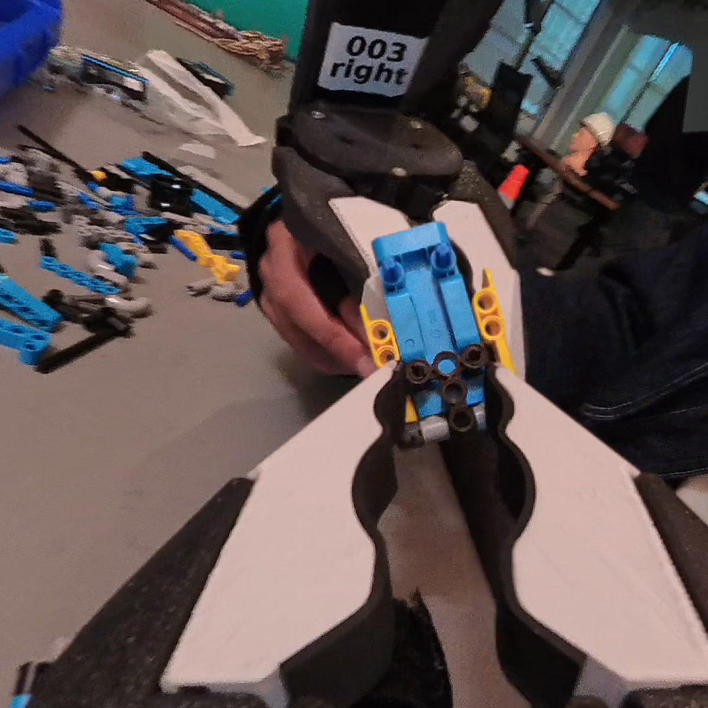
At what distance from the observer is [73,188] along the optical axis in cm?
40.7

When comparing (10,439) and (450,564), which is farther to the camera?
(450,564)

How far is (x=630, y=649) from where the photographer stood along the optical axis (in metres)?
0.057

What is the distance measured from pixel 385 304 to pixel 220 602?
0.105 m

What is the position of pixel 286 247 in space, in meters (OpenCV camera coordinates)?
(-0.025, -0.043, 0.246)

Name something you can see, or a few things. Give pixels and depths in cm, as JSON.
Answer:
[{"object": "grey table", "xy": [24, 471], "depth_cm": 22.2}]

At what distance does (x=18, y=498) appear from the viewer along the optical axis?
0.695 feet

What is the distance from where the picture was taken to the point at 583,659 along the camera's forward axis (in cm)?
5.7

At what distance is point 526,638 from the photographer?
0.210 feet

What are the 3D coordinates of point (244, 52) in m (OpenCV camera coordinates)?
(-0.170, -0.520, 1.073)

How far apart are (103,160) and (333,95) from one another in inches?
11.36

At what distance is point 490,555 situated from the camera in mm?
263

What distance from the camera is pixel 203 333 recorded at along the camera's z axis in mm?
339

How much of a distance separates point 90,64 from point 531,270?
1.544ft

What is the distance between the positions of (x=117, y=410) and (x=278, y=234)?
10.7cm

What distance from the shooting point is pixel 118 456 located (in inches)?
9.57
